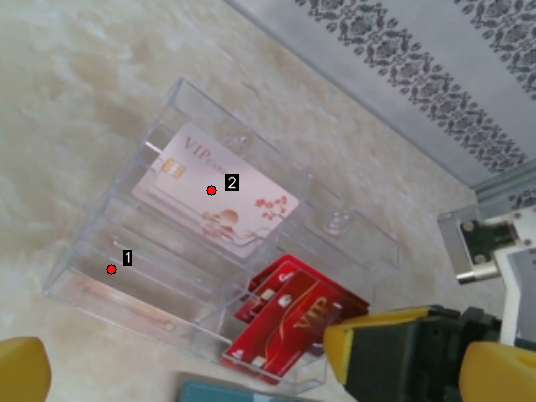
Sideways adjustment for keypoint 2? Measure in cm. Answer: Left by 2.5 cm
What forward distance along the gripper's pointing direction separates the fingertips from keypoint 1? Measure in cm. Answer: 14.6 cm
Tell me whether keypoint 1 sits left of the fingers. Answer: Yes
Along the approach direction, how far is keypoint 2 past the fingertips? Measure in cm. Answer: 15.3 cm
